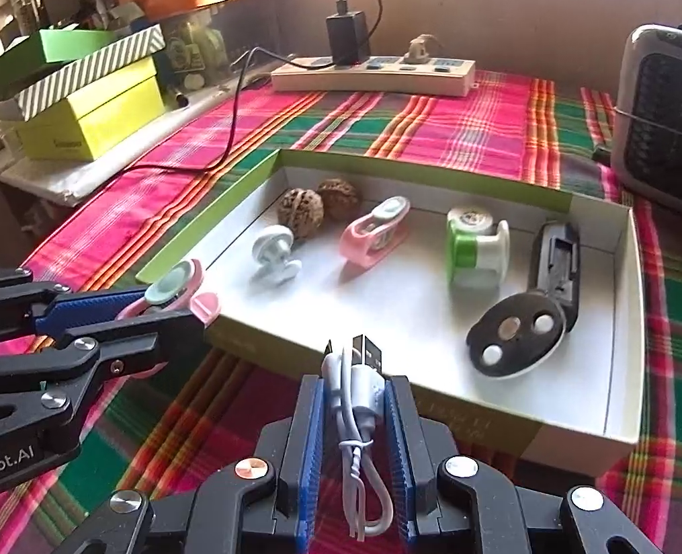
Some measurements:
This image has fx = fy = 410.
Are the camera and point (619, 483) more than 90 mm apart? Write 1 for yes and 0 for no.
1
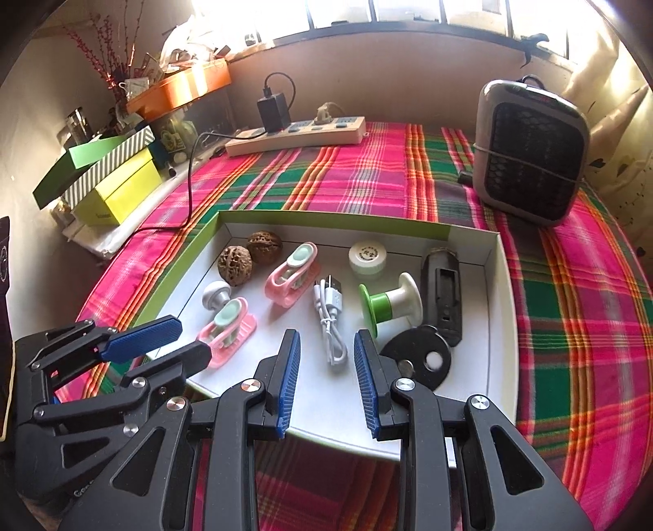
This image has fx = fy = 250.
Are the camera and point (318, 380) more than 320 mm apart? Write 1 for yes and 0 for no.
0
